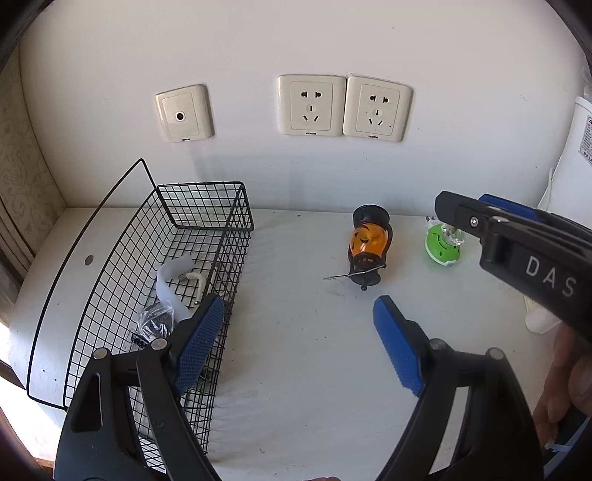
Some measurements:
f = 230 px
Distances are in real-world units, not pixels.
- the point at x=336, y=201 to the point at x=199, y=153 straight line: 23.5 cm
- the point at x=473, y=312 to the point at x=404, y=295 straight line: 11.9 cm
- the point at x=434, y=244 to the point at x=409, y=152 straight line: 14.1 cm
- farther object (the point at x=473, y=312 | the point at x=441, y=69): the point at x=473, y=312
- the point at x=434, y=244 distance from viewpoint: 29.2 cm
- the point at x=199, y=153 depth from viewpoint: 31.5 cm
- the point at x=336, y=201 vs the point at x=409, y=152 farther: the point at x=336, y=201
